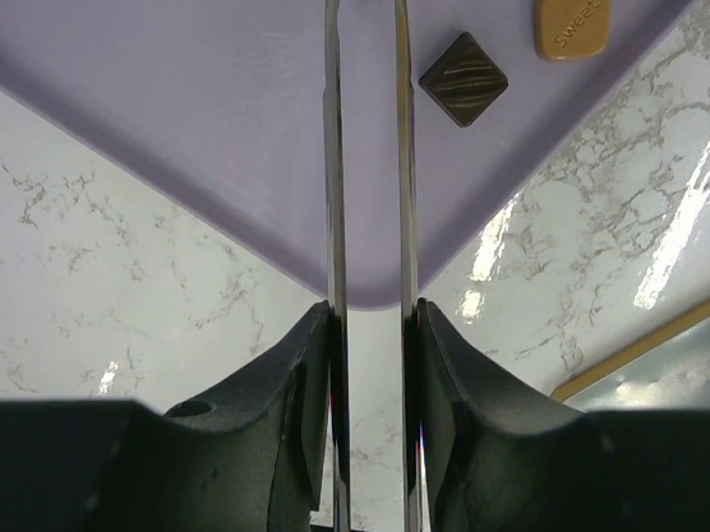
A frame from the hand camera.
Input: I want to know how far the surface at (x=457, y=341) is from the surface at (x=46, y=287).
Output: ~23.5 centimeters.
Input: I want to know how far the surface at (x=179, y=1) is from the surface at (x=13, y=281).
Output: ~16.7 centimeters.
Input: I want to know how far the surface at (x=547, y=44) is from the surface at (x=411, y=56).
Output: ~5.1 centimeters.
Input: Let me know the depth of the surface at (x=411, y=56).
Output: ~19.5 centimeters.
